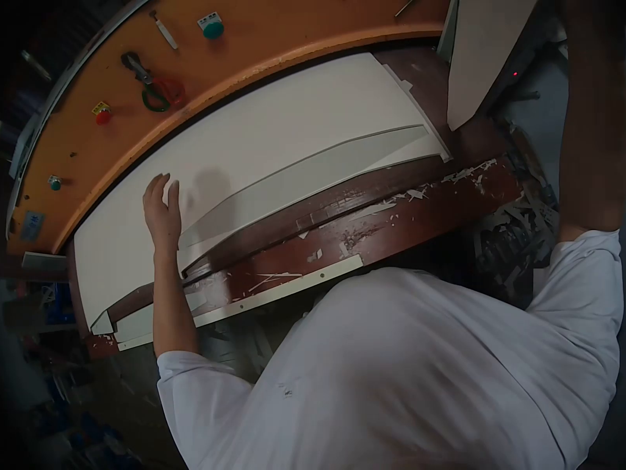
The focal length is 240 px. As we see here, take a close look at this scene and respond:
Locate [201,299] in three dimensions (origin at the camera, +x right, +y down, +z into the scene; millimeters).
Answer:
(-259, 143, 496)

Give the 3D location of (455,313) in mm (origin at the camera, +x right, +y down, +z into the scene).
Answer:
(158, 87, 224)

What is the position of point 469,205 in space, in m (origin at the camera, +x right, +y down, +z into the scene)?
(0.320, -0.066, 0.417)

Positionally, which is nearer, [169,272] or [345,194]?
[169,272]

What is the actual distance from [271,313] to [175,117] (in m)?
1.212

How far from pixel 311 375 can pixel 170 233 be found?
327mm

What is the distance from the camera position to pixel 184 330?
338mm

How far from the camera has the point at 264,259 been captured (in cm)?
47.7

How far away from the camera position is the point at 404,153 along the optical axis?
0.418 metres

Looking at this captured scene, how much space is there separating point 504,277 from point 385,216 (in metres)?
0.682

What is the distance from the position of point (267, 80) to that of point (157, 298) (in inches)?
19.91

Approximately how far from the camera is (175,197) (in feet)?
1.280

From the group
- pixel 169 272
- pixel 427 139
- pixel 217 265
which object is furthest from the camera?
pixel 217 265

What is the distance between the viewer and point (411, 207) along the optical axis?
0.437 metres

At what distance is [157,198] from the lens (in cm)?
37.1

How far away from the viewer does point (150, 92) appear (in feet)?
1.203

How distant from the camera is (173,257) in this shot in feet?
1.228

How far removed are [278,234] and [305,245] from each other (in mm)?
56

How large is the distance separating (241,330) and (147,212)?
4.228ft

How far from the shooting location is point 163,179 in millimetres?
393

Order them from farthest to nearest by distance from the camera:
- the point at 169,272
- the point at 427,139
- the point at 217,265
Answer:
the point at 217,265 > the point at 427,139 > the point at 169,272
